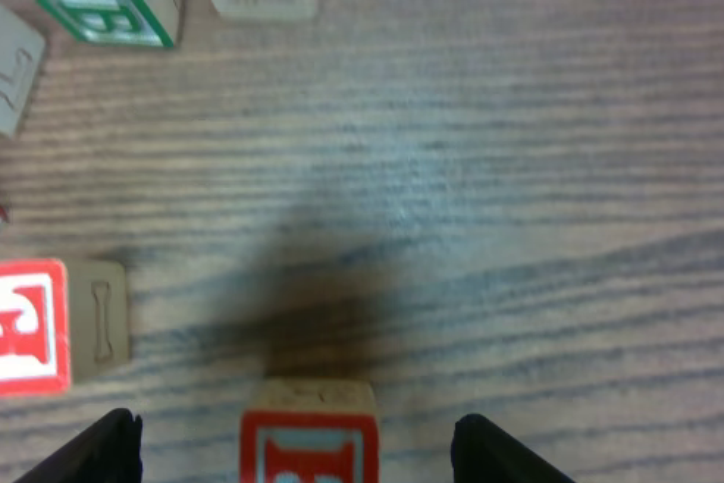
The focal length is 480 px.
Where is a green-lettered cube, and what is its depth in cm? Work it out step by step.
Pixel: (127, 22)
Opposite edges: (63, 23), (178, 23)
Apparent size = 178 - 63 = 115 px
True size ≈ 3.0 cm
Distance = focal length * true size / apparent size = 480 * 3.0 / 115 = 12.5 cm
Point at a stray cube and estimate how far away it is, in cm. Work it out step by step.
Pixel: (35, 310)
Opposite edges: (32, 260), (37, 394)
Apparent size = sqrt((37 - 32)^2 + (394 - 260)^2) = 134 px
True size ≈ 3.0 cm
Distance = focal length * true size / apparent size = 480 * 3.0 / 134 = 10.7 cm
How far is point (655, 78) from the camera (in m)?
0.126
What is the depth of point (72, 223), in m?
0.136
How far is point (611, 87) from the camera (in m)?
0.127
